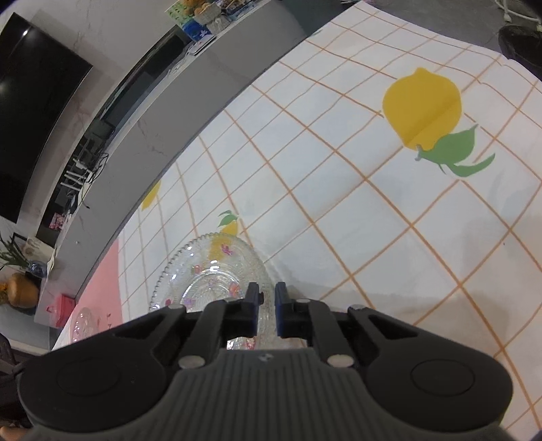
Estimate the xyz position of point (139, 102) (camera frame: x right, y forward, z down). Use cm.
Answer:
(-73.3, 119.5, -72.5)

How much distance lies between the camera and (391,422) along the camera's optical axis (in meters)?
0.03

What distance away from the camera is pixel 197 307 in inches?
7.32

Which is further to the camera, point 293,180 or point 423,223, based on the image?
point 293,180

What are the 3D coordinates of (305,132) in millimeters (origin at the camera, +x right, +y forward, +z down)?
(34, 215, -86)

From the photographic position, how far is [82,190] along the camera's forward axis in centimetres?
119.1

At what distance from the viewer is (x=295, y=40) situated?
104.3cm

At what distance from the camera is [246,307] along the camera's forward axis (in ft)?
0.32

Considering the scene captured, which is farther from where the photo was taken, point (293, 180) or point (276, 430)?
point (293, 180)

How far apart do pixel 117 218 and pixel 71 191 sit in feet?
1.33

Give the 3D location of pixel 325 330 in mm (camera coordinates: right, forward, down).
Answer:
(18, 72, 31)

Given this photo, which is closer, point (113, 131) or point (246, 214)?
point (246, 214)

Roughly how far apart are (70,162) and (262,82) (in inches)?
58.41

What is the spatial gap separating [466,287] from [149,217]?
0.35 m

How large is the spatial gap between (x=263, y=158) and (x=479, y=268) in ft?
0.65

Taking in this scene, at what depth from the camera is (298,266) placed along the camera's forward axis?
0.558 feet

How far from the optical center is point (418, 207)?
0.14 m

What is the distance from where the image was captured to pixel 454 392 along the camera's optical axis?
36mm

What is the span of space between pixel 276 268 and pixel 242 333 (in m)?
0.09

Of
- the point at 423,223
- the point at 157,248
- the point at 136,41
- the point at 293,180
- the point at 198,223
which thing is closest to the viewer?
the point at 423,223

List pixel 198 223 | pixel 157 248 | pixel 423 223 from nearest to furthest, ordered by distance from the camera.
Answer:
pixel 423 223
pixel 198 223
pixel 157 248

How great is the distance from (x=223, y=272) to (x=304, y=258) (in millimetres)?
60

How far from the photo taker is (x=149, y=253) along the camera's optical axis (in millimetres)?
287
